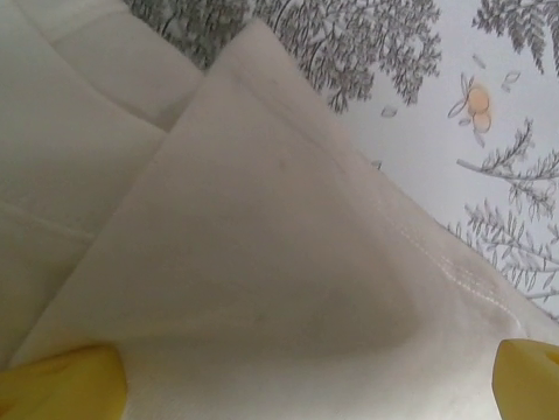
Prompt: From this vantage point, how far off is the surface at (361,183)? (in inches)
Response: roughly 5.0 in

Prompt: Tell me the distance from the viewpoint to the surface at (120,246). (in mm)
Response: roughly 97 mm

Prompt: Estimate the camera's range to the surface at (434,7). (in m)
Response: roughly 0.149 m

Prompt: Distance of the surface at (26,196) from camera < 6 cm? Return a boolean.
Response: false

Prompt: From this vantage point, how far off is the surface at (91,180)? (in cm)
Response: roughly 9.7 cm

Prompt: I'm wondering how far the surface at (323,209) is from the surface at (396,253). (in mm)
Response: roughly 28 mm

